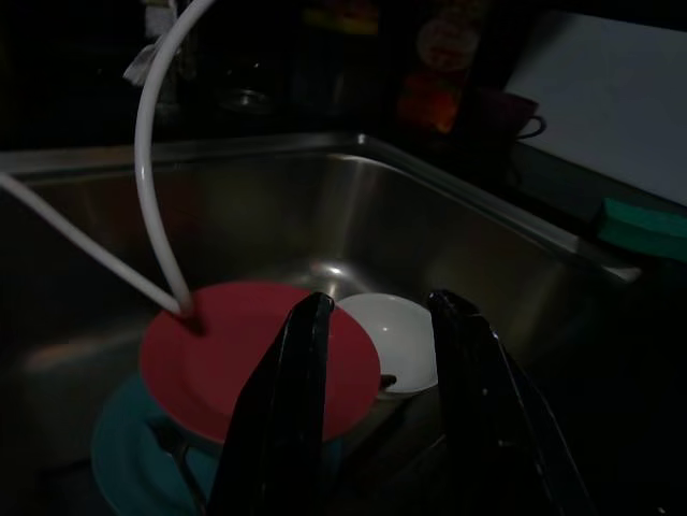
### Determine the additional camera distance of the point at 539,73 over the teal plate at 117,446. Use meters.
0.31 m

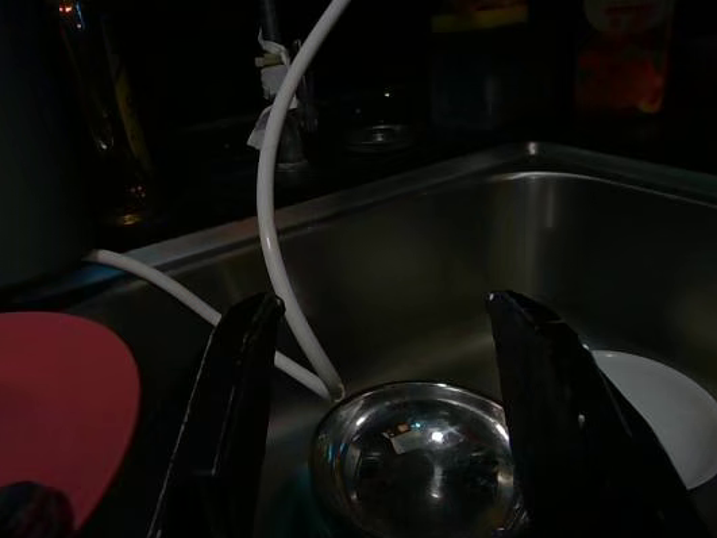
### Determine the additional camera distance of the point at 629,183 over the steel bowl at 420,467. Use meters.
0.08 m

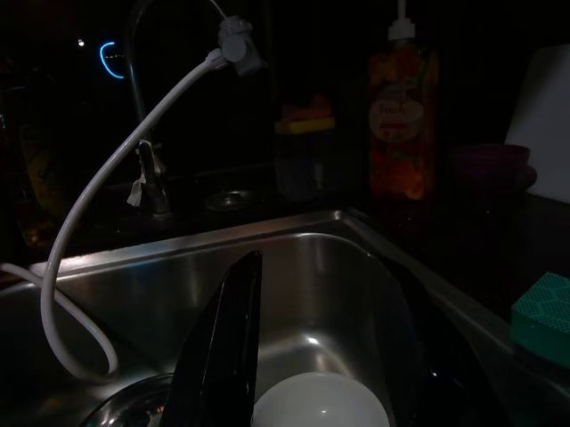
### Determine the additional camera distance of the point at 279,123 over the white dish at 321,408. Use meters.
0.14 m

